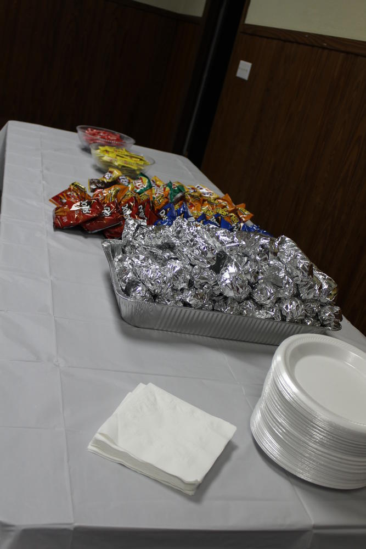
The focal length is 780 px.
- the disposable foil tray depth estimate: 159 centimeters
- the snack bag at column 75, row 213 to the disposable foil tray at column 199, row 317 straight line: 51 centimeters
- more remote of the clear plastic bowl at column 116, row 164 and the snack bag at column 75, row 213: The clear plastic bowl
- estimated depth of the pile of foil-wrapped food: 161 centimeters
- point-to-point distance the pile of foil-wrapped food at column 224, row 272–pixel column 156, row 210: 47 centimeters
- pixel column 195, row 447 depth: 131 centimeters
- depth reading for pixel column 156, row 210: 202 centimeters
